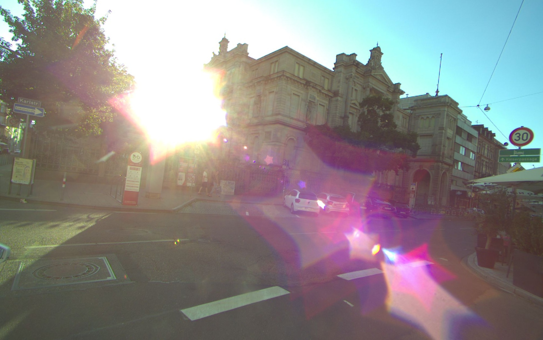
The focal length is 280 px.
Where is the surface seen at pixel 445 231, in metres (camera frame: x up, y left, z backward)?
(-3.35, -11.20, -18.13)

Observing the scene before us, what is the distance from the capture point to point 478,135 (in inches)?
2270

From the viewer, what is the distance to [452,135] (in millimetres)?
49159

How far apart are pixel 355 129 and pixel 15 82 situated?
35.1 meters

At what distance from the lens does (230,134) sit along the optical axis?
123 feet

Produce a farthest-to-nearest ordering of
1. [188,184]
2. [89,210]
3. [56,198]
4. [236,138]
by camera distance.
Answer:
[236,138], [188,184], [56,198], [89,210]

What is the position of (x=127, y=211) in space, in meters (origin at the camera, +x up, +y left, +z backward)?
(-1.19, 5.34, -10.30)

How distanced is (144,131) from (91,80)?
51190 millimetres

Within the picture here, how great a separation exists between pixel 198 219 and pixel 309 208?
8.09 meters

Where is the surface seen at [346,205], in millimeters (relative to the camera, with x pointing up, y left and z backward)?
(-1778, -4984, -18733)

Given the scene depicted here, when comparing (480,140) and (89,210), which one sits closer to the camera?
(89,210)

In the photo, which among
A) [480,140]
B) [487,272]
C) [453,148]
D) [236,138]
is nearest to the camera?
[487,272]

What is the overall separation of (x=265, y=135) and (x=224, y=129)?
654 cm

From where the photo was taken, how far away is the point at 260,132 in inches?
1346

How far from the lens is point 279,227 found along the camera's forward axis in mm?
10469

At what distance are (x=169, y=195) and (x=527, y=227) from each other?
15.4m

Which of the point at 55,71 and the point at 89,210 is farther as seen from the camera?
the point at 55,71

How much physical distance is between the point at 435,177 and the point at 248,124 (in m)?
33.0

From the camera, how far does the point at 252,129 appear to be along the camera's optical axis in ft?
117

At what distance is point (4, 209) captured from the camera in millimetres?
7651

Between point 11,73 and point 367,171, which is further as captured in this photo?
point 367,171

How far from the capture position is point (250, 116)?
37102 mm

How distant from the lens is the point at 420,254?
8.90 m
